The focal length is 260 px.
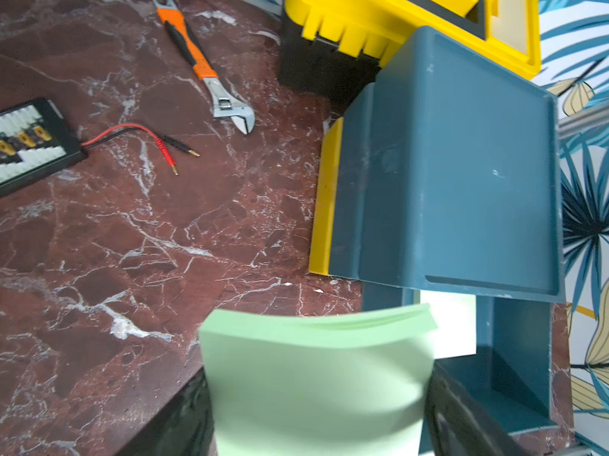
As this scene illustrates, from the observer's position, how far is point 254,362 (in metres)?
0.077

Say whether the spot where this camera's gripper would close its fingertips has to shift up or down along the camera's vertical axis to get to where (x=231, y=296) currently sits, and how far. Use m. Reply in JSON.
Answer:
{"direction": "down", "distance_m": 0.038}

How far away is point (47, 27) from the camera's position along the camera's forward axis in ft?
1.051

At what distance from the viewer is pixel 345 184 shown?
11.55 inches

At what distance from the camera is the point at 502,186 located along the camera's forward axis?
22.1 centimetres

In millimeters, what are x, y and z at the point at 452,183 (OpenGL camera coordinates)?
(120, 34, -200)

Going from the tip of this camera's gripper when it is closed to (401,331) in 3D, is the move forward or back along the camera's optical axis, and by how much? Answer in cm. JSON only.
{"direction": "back", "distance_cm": 1.7}

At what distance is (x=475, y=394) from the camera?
0.274 m

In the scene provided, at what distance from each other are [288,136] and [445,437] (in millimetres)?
384

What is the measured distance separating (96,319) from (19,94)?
0.254 m

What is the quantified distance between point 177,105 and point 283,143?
0.150 m

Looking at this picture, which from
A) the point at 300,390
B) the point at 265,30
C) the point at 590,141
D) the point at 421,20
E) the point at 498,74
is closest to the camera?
the point at 300,390

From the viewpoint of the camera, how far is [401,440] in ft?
0.298

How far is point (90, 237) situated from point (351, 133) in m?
0.327

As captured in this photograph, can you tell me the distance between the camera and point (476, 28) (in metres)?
0.301

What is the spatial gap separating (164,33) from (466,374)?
55.5 centimetres

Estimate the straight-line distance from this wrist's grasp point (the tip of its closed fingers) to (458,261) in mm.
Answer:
156

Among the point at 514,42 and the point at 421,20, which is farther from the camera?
the point at 514,42

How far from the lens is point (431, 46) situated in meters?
0.203

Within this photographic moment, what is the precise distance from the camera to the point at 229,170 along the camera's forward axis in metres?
0.368

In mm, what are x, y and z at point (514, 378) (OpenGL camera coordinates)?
(226, -152, -264)

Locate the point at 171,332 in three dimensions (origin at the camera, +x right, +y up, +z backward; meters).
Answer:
(-0.165, -0.122, -0.328)

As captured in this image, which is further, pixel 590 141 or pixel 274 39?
pixel 590 141

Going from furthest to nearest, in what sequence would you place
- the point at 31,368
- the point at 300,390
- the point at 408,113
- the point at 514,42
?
the point at 514,42 > the point at 31,368 > the point at 408,113 > the point at 300,390

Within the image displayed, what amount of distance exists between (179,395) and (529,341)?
0.330 metres

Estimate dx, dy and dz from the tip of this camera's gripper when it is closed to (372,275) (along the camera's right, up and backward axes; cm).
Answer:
(5.4, 1.2, -12.2)
